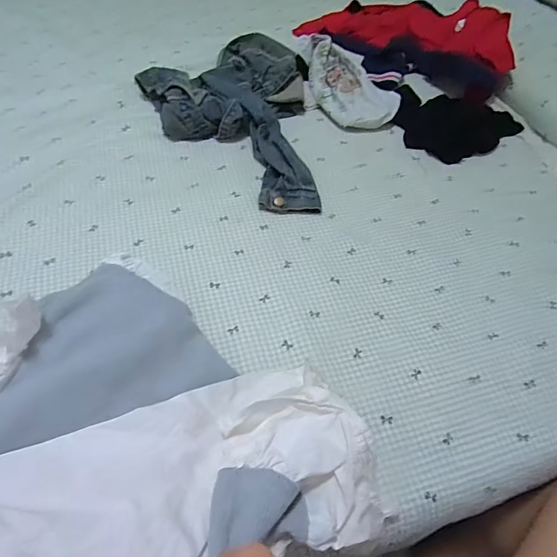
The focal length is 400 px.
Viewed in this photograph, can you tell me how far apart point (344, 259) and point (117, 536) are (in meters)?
0.44

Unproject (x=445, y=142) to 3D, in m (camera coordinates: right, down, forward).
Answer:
(0.348, -0.284, 0.832)

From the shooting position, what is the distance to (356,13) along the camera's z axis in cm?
113.0

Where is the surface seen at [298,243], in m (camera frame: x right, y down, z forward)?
(0.031, -0.055, 0.626)

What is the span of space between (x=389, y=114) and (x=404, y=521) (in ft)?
2.33

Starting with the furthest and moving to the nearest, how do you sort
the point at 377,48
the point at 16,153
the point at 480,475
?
the point at 377,48 → the point at 16,153 → the point at 480,475

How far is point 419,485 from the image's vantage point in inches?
17.74

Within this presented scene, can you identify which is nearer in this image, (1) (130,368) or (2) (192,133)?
(1) (130,368)

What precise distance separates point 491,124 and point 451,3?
67.4cm

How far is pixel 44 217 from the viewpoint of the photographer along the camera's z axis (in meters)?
0.61

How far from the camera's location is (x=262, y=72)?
2.689 ft

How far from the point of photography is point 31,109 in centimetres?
76.6

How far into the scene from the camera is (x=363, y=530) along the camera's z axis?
35.2cm

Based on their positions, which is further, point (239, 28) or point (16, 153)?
point (239, 28)

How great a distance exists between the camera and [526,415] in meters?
0.50

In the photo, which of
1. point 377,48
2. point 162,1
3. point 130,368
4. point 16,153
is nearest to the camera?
point 130,368

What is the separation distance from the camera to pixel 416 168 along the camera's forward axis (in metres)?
0.77

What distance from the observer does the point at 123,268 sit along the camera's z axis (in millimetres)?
474

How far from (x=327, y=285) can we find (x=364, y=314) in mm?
68

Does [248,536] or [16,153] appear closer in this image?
[248,536]

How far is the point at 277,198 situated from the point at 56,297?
36.5cm

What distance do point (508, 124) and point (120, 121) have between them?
809mm

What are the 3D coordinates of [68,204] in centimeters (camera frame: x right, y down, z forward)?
(-33.2, -11.7, 63.3)
